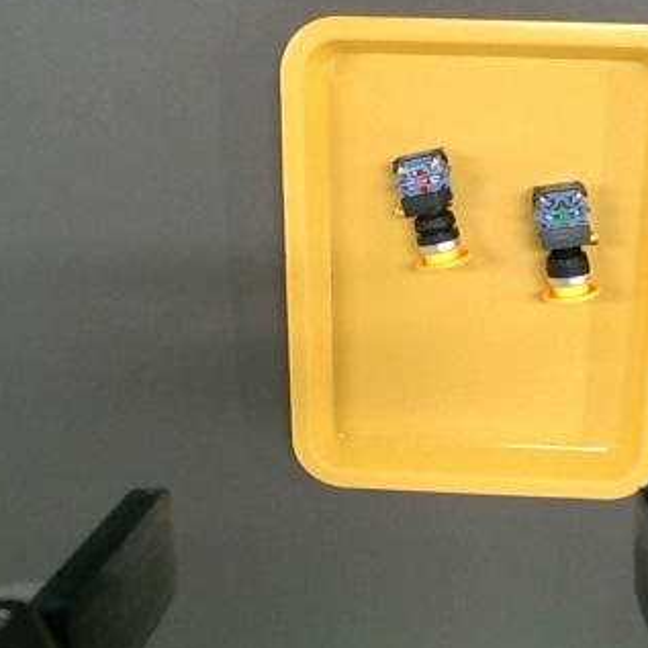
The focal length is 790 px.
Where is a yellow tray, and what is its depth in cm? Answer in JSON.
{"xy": [432, 379], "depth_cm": 58.3}
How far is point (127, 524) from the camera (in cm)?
13.4
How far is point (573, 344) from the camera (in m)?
0.569
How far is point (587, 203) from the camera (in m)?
0.516
